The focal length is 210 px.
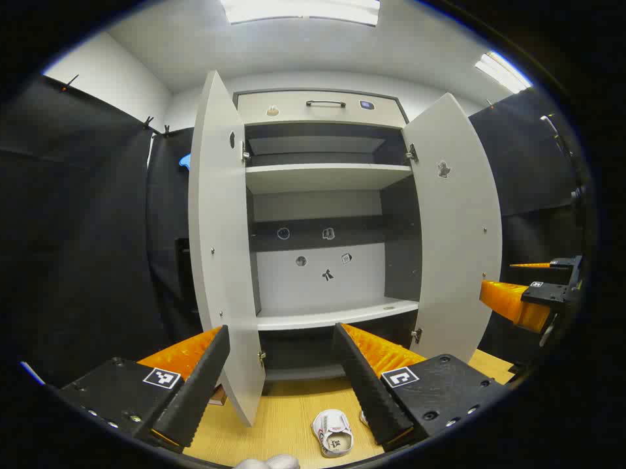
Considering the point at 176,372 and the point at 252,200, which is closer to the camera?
the point at 176,372

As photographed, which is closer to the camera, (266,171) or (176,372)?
(176,372)

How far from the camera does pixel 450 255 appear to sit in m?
0.402

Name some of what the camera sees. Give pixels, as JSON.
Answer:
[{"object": "wooden floor", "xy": [276, 423]}]

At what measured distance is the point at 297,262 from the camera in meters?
0.665

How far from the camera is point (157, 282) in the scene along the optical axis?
2.398 ft

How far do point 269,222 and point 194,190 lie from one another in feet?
1.502

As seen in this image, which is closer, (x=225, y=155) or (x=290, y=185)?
(x=225, y=155)

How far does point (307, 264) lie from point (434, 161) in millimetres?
515

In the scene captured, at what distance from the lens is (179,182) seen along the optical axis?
0.780 metres

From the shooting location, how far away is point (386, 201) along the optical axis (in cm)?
69.6

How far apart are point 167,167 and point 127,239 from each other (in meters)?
0.430

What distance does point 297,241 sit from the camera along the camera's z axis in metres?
0.675

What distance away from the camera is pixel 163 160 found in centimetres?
77.2

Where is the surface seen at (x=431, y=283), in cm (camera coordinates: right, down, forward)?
(31.1, 13.9, 46.5)

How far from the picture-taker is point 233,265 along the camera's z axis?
32.3 centimetres

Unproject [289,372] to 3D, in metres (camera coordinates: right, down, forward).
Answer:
(-0.052, 0.446, 0.469)

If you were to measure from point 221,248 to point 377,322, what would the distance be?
2.252 ft
